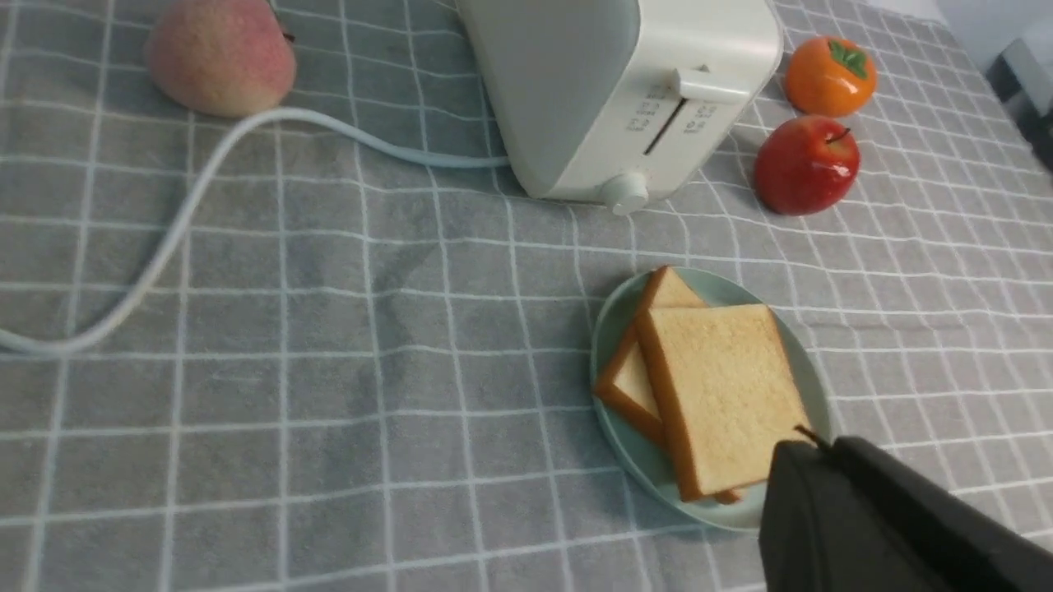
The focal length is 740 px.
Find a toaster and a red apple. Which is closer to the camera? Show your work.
Toaster: pixel (623, 79), depth ≈ 40.6 cm
Red apple: pixel (806, 169), depth ≈ 57.7 cm
Depths: 40.6 < 57.7
Closer: toaster
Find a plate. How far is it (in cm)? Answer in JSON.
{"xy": [642, 457], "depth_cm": 43.8}
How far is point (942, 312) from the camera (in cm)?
70.4
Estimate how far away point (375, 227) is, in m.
0.446
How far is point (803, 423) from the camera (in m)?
0.472
